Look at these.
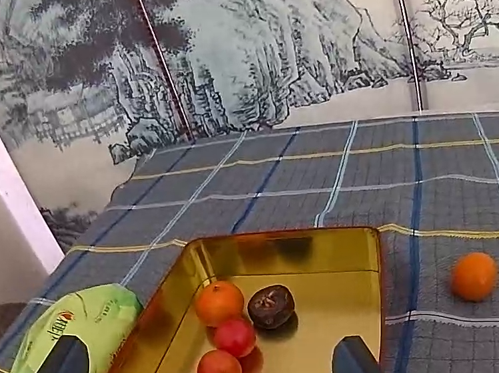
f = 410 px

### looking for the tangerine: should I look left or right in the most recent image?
right

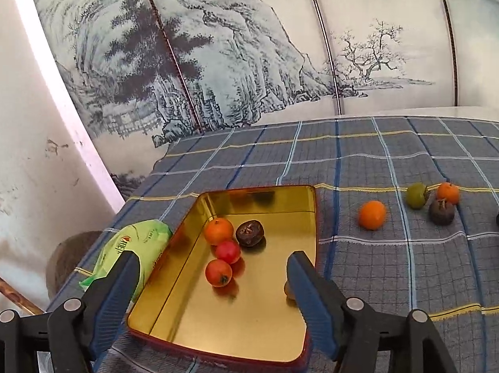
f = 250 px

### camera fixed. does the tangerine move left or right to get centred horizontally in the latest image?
left

